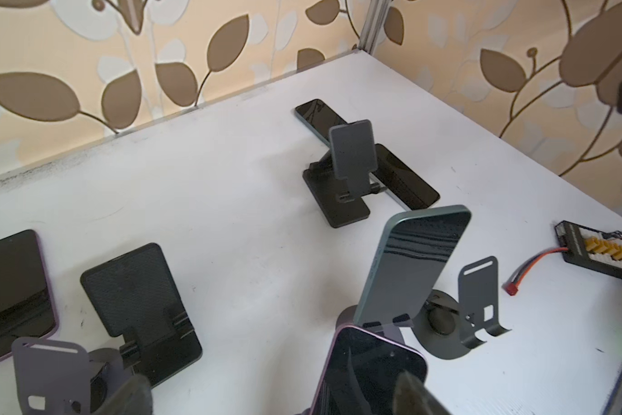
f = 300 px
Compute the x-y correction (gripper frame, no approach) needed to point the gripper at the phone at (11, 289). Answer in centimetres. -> 31.0 cm left and 14.3 cm down
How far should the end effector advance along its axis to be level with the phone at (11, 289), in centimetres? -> ~22.0 cm
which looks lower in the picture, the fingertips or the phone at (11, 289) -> the fingertips
